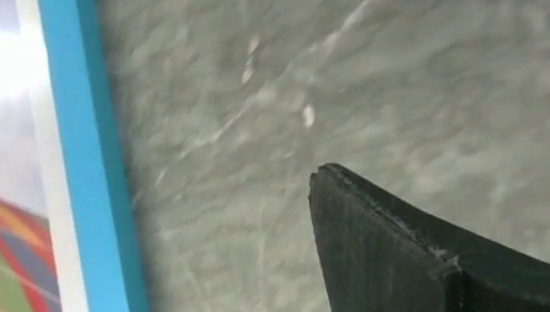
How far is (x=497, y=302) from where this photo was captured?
78mm

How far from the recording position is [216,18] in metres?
0.275

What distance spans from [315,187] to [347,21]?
0.432 feet

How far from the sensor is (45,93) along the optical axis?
287mm

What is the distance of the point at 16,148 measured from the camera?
0.291 meters

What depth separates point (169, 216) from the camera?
0.932 ft

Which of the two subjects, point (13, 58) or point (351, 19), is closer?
point (351, 19)

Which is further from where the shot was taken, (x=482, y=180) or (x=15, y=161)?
(x=15, y=161)

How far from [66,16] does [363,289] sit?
204 mm

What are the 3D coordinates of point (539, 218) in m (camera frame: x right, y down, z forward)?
(0.095, 0.022, 0.257)

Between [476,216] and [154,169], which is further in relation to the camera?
[154,169]

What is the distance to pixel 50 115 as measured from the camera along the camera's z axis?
0.286 meters

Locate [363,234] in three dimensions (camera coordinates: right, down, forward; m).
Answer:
(0.015, 0.014, 0.119)

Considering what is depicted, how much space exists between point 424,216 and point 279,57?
168 mm

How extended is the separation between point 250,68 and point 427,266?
0.190m

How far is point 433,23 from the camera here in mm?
259

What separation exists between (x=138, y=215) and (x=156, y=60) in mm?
72

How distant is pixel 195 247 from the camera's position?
28.2 centimetres

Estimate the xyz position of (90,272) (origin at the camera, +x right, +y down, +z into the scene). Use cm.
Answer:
(-8.3, 5.3, 27.9)

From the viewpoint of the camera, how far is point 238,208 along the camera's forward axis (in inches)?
10.94

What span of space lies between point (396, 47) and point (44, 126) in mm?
162
